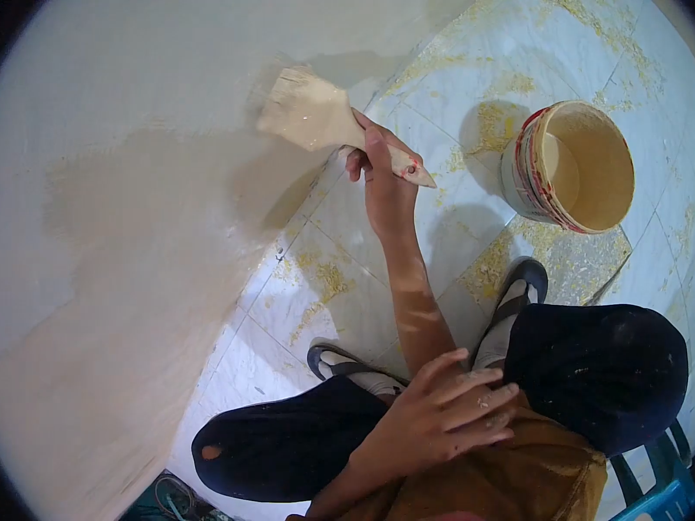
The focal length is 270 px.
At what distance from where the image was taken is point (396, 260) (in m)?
0.32

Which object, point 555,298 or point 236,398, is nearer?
point 555,298

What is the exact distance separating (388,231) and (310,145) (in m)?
0.13

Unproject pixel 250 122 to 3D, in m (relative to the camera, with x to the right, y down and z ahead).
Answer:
(-0.101, -0.143, 0.238)

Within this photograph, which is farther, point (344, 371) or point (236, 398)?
point (236, 398)

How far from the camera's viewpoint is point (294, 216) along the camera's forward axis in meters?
0.54

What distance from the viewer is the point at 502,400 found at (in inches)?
6.94

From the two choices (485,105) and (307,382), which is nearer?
(485,105)

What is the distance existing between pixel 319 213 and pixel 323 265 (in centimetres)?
10.7

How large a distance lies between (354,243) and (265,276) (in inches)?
8.90

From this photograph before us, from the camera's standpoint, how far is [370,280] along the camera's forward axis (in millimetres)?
535

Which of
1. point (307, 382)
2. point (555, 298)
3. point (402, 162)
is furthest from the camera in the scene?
point (307, 382)

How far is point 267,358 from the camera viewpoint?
65.6 cm

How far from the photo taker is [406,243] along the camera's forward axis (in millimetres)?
298

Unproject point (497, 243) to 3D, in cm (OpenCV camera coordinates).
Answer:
(27.8, -3.4, 44.0)

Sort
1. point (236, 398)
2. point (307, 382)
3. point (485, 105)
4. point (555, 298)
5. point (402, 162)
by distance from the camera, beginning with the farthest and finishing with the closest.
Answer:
point (236, 398)
point (307, 382)
point (555, 298)
point (485, 105)
point (402, 162)

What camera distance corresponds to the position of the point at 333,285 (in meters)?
0.55

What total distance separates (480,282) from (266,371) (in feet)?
1.92

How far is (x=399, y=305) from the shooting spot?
0.34m

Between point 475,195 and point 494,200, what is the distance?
0.04 meters

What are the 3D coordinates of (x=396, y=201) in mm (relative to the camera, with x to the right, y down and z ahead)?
(50, -61, 268)

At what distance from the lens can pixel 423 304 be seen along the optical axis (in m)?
0.32

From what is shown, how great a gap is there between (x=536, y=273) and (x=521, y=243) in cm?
6.8
